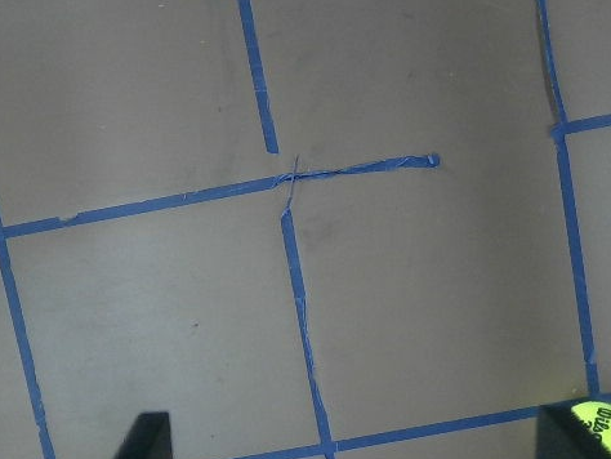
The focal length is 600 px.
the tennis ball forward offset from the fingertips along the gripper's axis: 306 millimetres
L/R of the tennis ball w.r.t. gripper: right
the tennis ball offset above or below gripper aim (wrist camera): 149 millimetres down
